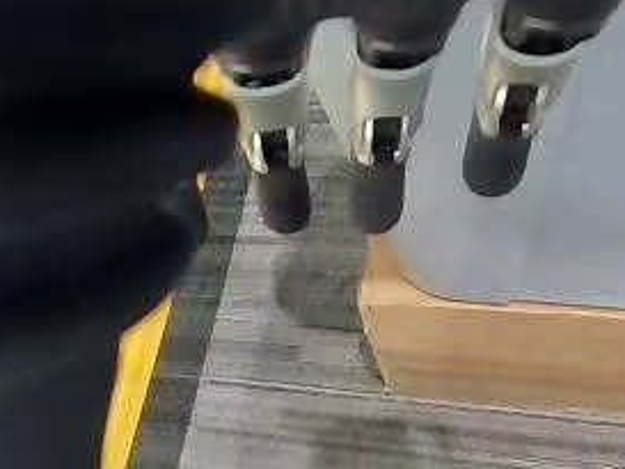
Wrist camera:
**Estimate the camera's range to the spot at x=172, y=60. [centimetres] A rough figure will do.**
7 cm

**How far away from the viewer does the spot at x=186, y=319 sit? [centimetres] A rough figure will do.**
70 cm

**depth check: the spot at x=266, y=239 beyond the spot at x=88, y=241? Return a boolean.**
true

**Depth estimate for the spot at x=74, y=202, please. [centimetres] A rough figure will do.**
6 cm

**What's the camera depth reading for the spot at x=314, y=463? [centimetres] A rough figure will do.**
61 cm

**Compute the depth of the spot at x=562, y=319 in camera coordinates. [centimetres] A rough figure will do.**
51 cm

